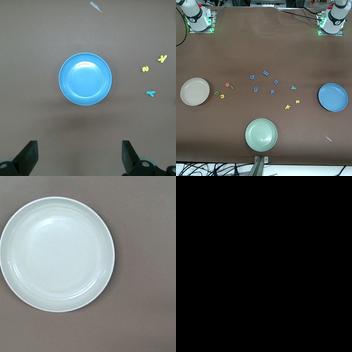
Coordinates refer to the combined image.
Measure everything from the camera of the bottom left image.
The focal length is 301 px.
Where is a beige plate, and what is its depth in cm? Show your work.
Location: (57, 253)
Edge pixels: (57, 197), (57, 311)
Span in pixels = 311 - 197 = 114 px
Physical span ~ 19.9 cm
Distance = focal length * physical span / span in pixels = 301 * 19.9 / 114 = 52.5 cm
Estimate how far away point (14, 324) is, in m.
0.568
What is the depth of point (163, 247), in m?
0.535
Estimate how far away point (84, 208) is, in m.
0.505
